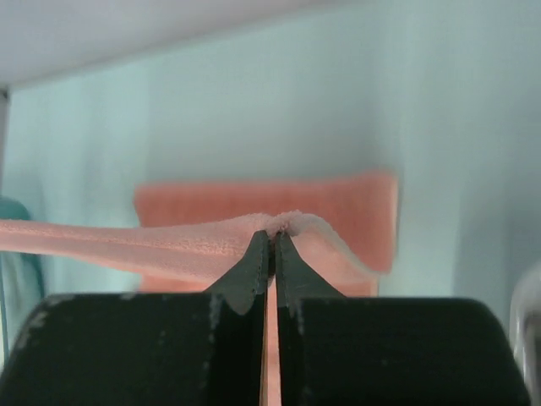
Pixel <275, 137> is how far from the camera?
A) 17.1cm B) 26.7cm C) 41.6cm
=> C)
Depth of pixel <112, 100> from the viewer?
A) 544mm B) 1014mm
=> A)
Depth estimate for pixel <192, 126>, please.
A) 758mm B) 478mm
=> B)
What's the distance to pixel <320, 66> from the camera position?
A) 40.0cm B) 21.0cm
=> A)
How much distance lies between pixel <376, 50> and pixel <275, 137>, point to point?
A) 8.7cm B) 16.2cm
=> B)
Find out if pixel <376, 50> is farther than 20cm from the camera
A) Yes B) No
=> A)
